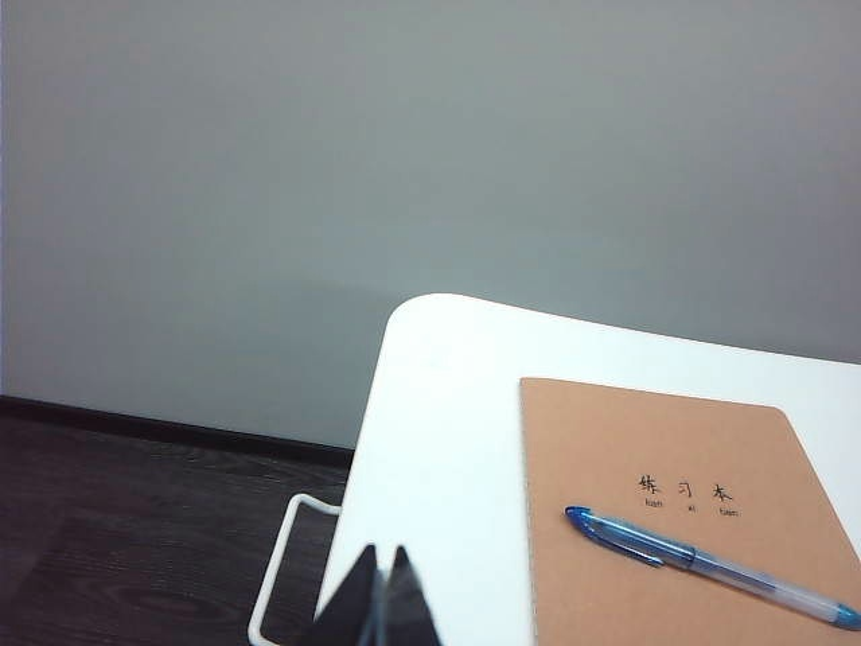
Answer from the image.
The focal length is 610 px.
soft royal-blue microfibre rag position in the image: Not found
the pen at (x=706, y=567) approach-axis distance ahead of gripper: 14.9 centimetres
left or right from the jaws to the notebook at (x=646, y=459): Right
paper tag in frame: No
